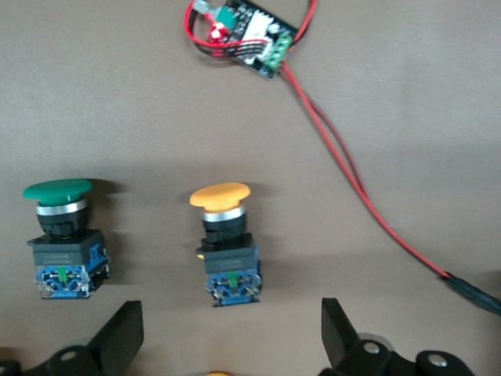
Operator: Shift needed to aim at the green cap at (55, 192), excluding any forward motion? No need to be exact. Reply in plain English.
Robot: Centering the claw on the green cap at (55, 192) means moving it 0.11 m left and 0.06 m up.
Operator: Forward gap along the gripper's axis between gripper tips and the yellow-capped button at (220, 197)? No need to be exact. Reply in plain English.
Robot: Along the gripper's pointing direction, the yellow-capped button at (220, 197) lies ahead of the fingertips by 0.03 m.
Operator: In the wrist view, how should the gripper be shifted to sit in line with the yellow-capped button at (220, 197)? No need to be exact. Reply in plain English.
Robot: The planar move that aligns the end effector with the yellow-capped button at (220, 197) is 0.01 m left and 0.06 m up.
Operator: What forward advance puts the fingertips level with the green cap at (55, 192)? No need to be exact. Reply in plain English.
Robot: To be level with the green cap at (55, 192), the gripper must still advance 0.03 m.
